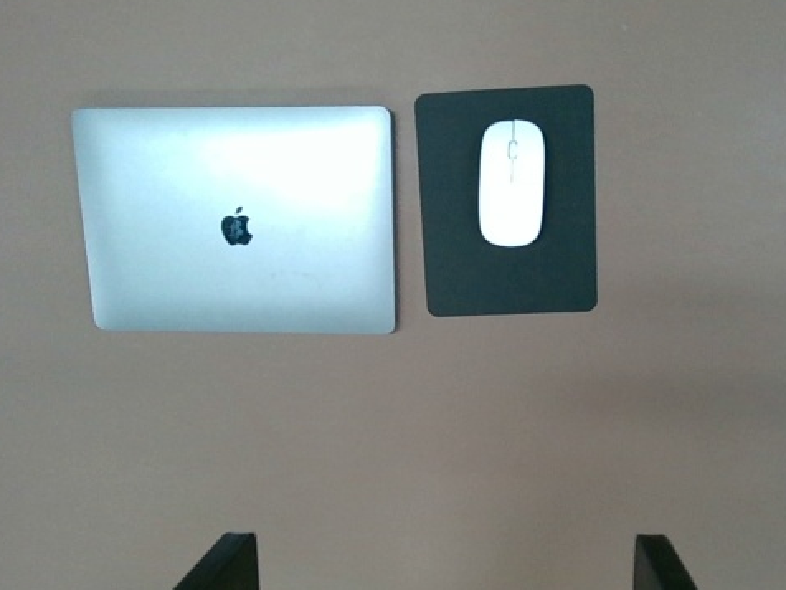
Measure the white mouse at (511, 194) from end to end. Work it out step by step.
True span ≈ 11.5 cm
Endpoints: (511, 119), (511, 247)
Span in pixels = 247 - 119 = 128 px
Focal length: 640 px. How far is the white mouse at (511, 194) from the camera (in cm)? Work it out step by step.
Distance from the camera = focal length · true span / span in pixels = 640 · 11.5 / 128 = 57.5 cm
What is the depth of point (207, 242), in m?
0.616
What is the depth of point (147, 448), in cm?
66.4
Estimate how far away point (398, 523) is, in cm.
66.9
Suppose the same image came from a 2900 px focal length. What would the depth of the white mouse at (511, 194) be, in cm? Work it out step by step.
Distance from the camera = focal length · true span / span in pixels = 2900 · 11.5 / 128 = 260.5 cm
